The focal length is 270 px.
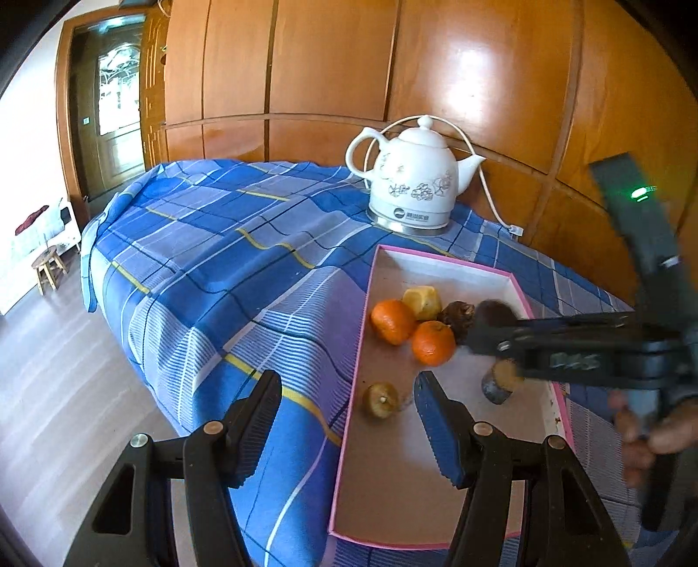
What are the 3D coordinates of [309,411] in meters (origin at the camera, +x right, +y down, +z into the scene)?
(-0.025, 0.072, 0.169)

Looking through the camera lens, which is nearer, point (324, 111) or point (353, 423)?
point (353, 423)

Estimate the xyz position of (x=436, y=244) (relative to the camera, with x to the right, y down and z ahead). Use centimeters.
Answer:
(14.1, -9.4, 40.0)

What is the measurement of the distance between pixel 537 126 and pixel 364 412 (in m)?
0.59

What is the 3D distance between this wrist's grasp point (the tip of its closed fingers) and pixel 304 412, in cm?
6.1

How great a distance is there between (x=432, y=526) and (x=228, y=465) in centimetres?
15.1

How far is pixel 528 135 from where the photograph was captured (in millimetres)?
366

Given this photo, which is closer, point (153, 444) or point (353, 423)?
point (153, 444)

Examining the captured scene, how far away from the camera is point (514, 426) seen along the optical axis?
7.17 inches

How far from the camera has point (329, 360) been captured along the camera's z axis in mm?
210

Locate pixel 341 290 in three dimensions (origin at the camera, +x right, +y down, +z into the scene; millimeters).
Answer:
(-5, -14, 275)

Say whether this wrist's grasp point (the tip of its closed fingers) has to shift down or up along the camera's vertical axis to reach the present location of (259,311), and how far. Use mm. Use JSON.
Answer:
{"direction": "up", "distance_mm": 27}

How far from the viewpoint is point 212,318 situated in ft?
0.74

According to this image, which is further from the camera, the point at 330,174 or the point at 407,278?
the point at 330,174

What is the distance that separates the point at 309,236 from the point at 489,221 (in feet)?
1.36

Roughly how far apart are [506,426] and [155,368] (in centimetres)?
34.2

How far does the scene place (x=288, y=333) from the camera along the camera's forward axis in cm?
23.5

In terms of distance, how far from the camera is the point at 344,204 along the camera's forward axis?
0.48m

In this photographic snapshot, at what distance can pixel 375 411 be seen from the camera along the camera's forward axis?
173 millimetres

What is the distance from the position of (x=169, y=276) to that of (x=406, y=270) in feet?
1.00

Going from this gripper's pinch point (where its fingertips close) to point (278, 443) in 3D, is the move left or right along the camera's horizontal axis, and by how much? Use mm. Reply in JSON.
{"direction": "left", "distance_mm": 45}

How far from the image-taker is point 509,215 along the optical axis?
0.49m

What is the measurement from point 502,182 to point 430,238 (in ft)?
0.81

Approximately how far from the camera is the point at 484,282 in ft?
1.05

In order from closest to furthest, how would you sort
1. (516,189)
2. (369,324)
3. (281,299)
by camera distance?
(369,324) → (281,299) → (516,189)

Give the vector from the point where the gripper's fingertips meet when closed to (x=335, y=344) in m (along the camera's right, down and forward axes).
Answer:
(-0.009, 0.000, 0.094)

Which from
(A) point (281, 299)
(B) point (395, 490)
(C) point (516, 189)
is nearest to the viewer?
(B) point (395, 490)
